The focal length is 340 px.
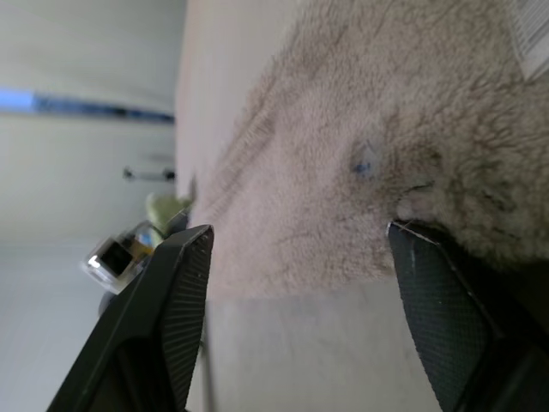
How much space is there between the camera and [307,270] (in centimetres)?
14.7

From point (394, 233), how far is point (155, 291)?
62 millimetres

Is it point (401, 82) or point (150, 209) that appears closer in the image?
point (401, 82)

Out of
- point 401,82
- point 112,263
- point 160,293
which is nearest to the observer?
point 160,293

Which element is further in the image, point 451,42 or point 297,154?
point 297,154

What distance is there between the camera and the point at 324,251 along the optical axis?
0.422 ft

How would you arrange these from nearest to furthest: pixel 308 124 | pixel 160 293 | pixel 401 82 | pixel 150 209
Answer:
pixel 160 293 → pixel 401 82 → pixel 308 124 → pixel 150 209

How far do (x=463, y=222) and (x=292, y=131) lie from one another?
3.25 inches

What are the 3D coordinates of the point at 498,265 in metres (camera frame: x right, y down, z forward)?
(0.046, 0.012, 0.069)

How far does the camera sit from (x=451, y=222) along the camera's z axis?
0.257ft

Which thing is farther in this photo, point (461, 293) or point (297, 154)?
point (297, 154)

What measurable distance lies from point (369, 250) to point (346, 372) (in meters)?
0.057

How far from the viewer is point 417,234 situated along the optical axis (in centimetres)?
7.9

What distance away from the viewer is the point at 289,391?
18.5 centimetres

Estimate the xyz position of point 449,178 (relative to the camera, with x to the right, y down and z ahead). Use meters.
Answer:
(0.041, -0.006, 0.078)

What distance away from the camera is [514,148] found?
0.065m

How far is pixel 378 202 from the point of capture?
0.099m

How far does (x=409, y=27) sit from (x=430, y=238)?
0.053 meters

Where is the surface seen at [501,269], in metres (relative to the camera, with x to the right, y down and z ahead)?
(0.047, 0.013, 0.069)

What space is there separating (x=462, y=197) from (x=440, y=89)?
0.083 ft

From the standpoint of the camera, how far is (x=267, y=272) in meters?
0.195

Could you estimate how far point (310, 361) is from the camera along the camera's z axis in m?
0.160
